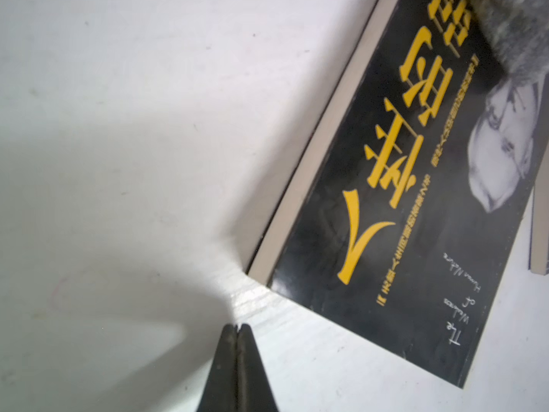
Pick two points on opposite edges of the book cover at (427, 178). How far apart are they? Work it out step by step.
Physical size ≈ 14.8 cm
Edge pixels: (353, 331), (490, 49)
Size in the image = √((490 − 353)² + (331 − 49)²) = 314 px
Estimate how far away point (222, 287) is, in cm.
9.6
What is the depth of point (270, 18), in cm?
9.3
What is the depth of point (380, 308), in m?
0.108
